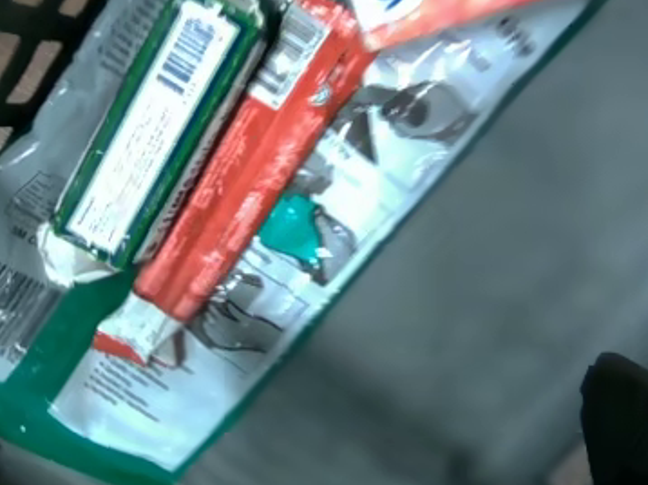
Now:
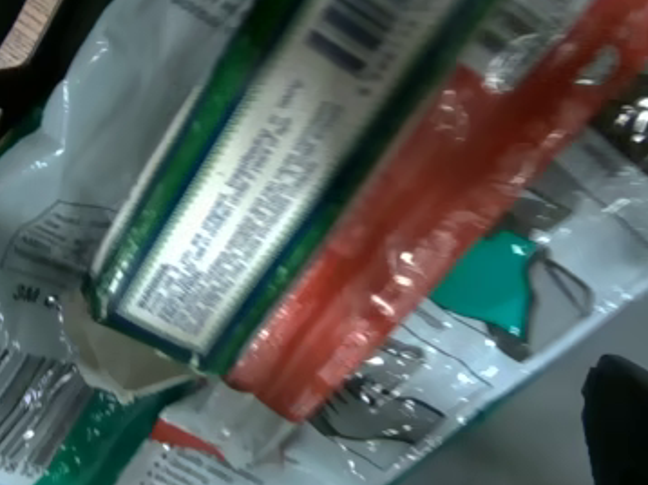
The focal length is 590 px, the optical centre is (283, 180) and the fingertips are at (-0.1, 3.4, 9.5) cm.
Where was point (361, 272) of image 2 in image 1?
[211, 218]
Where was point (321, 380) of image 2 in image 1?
[193, 290]
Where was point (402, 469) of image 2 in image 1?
[261, 374]
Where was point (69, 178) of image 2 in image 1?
[45, 158]
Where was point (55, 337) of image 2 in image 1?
[33, 262]
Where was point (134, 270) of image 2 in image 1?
[76, 202]
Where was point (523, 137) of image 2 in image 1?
[289, 134]
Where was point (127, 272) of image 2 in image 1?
[72, 203]
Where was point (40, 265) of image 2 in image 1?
[28, 216]
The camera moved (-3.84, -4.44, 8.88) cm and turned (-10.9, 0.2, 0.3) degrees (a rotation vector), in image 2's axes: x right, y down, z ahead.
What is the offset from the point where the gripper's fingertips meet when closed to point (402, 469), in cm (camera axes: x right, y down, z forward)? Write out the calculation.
Same point in image 1: (261, 374)
Lens distortion: small
Corrected for the turn = (261, 374) rotated by (10.9, -0.2, -0.3) degrees = (261, 256)
Disparity in y = 256 - 469 = -213 px
Pixels from centre = 256 - 180 = 76 px
Depth = (focal length · move down - pixels from centre · move ahead) / disparity = (590 · (-4.44) - 76 · 8.88) / (-213) = (-2619.6 - 674.88) / (-213) = -3294.48 / (-213) = 15.5 cm
Right of the camera = (x - centre x) · depth / focal length = (402 - 283) · 15.5 / 590 = 3.1 cm
Down from the camera = (y - centre y) · depth / focal length = (469 - 180) · 15.5 / 590 = 7.6 cm
From the fingertips = (right, down, depth) - fingertips = (3.1, 7.6, 15.5) - (-0.1, 3.4, 9.5) = (3.2, 4.2, 6.0) cm
Between the fingers? no
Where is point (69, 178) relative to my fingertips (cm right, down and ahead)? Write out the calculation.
Same point in image 1: (45, 158)
Lens distortion: small
Corrected for the turn = (45, 158) rotated by (10.9, -0.2, -0.3) degrees = (36, 45)
Disparity in y = 45 - 178 = -133 px
Pixels from centre = 45 - 180 = -135 px
Depth = (focal length · move down - pixels from centre · move ahead) / disparity = (590 · (-4.44) - (-135) · 8.88) / (-133) = (-2619.6 - (-1198.8)) / (-133) = -1420.8 / (-133) = 10.7 cm
Right of the camera = (x - centre x) · depth / focal length = (69 - 283) · 10.7 / 590 = -3.9 cm
Down from the camera = (y - centre y) · depth / focal length = (178 - 180) · 10.7 / 590 = 0.0 cm
From the fingertips = (right, down, depth) - fingertips = (-3.9, 0.0, 10.7) - (-0.1, 3.4, 9.5) = (-3.8, -3.4, 1.2) cm
Between the fingers? no
